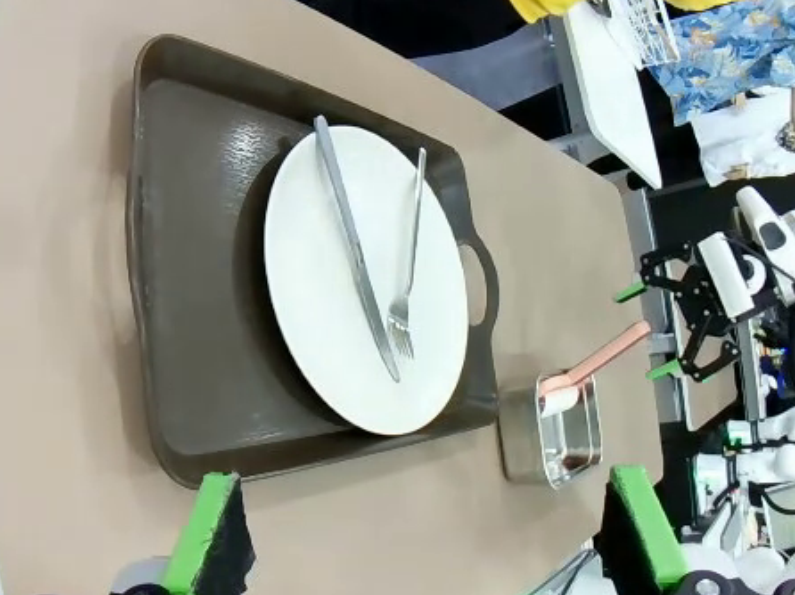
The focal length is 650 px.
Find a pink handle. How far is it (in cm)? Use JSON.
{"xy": [640, 328], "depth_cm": 68.4}
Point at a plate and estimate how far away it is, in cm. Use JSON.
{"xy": [316, 301], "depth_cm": 46.7}
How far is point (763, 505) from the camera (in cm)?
239.9
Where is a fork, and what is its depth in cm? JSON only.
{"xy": [400, 310], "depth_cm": 55.4}
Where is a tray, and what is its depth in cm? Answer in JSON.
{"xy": [229, 399], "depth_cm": 40.5}
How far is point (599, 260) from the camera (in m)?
1.06
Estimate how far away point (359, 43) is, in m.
0.60
